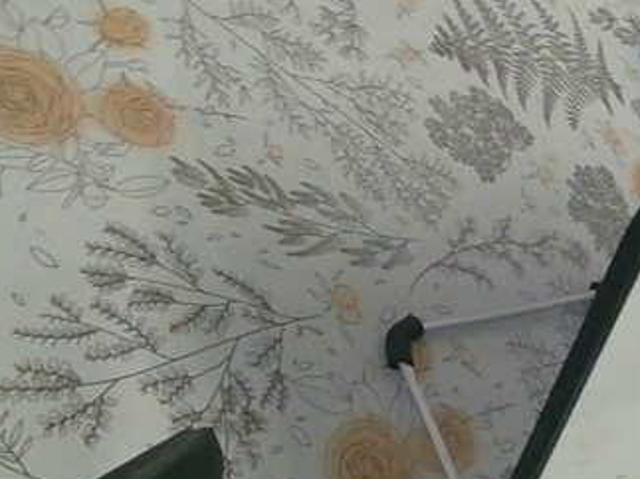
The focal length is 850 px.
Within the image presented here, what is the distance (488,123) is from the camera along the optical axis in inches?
17.62

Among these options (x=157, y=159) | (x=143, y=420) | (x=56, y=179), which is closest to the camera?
(x=143, y=420)

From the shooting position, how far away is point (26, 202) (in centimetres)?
30.9

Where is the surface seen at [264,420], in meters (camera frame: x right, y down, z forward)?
(-0.019, 0.066, 0.313)

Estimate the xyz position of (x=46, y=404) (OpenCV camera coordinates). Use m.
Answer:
(-0.084, 0.053, 0.281)

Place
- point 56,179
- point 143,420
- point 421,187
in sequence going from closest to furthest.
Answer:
1. point 143,420
2. point 56,179
3. point 421,187

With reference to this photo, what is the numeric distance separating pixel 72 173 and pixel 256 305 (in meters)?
0.078

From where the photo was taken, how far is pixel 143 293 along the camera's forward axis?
12.35 inches

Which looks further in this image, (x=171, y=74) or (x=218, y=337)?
(x=171, y=74)

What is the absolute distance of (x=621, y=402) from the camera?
201mm

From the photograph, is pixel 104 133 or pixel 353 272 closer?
pixel 104 133

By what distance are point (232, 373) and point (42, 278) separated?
0.230 ft

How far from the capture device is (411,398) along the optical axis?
34.8 centimetres

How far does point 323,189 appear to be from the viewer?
372 millimetres

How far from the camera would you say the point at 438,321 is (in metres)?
0.370

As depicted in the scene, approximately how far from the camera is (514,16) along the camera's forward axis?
506 mm

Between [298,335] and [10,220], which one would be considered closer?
[10,220]

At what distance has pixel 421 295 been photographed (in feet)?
1.228

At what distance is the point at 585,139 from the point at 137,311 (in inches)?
11.55

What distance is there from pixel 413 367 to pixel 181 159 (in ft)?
0.399

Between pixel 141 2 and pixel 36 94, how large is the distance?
0.067 m

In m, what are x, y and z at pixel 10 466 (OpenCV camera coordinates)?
(-0.091, 0.069, 0.268)

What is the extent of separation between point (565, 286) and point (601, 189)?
3.16 inches
